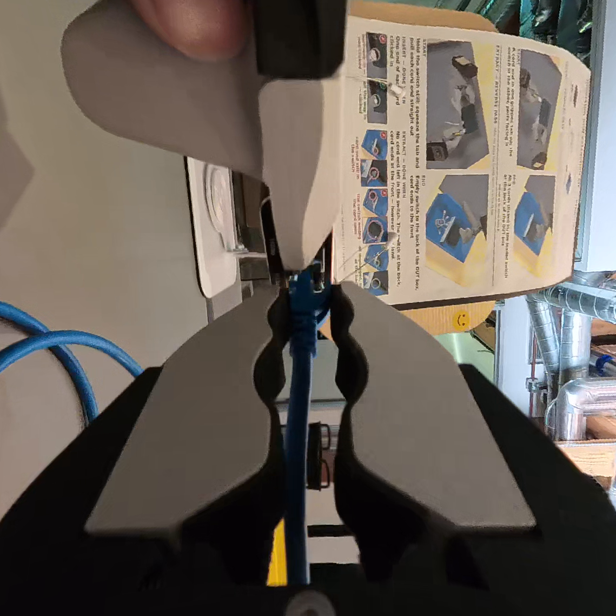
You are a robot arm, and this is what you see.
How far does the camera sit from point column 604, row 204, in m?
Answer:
2.633 meters
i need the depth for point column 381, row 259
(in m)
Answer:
0.469 meters
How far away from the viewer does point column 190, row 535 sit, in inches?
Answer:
2.5 inches
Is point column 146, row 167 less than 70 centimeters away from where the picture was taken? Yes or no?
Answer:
yes
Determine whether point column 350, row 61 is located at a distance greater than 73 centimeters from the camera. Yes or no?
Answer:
no
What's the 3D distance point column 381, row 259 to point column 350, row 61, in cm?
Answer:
19.4 centimeters
